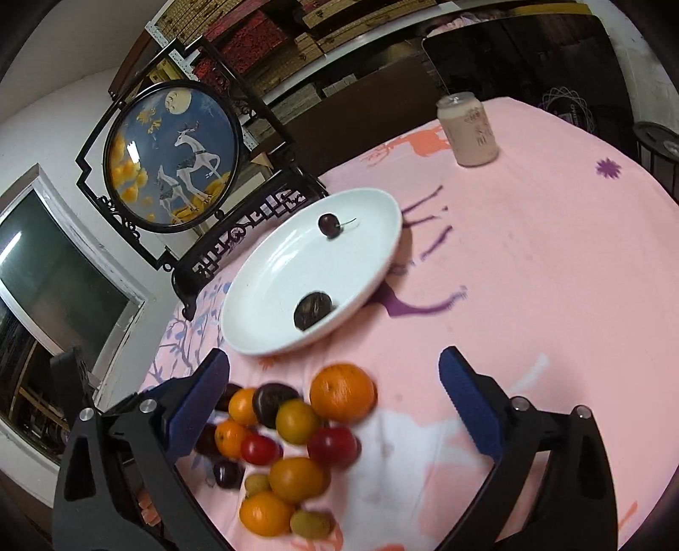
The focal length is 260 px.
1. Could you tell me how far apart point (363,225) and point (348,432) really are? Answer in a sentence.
It comes to 24 centimetres.
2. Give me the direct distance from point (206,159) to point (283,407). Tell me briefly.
Somewhere around 44 centimetres.
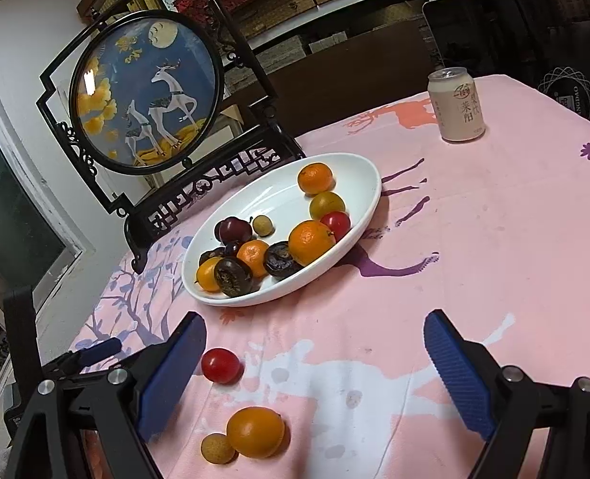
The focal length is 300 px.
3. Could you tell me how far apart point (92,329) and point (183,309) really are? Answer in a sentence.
It comes to 29 centimetres.
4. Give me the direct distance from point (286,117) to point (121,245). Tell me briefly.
Somewhere around 102 centimetres.
